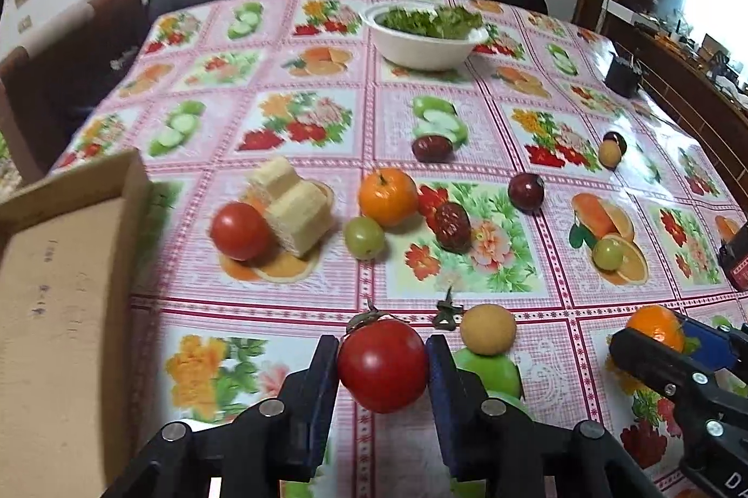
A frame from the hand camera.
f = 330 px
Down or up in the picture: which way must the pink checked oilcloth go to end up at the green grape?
down
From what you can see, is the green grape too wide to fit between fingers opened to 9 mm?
Yes.
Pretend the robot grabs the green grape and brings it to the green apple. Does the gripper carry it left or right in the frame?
right
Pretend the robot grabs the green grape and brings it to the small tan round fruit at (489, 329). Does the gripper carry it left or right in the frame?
right
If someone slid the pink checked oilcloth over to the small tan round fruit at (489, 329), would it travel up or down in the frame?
down
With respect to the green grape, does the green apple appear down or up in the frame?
down
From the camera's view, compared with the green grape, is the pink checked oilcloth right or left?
right
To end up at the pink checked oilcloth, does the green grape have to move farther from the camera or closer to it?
farther
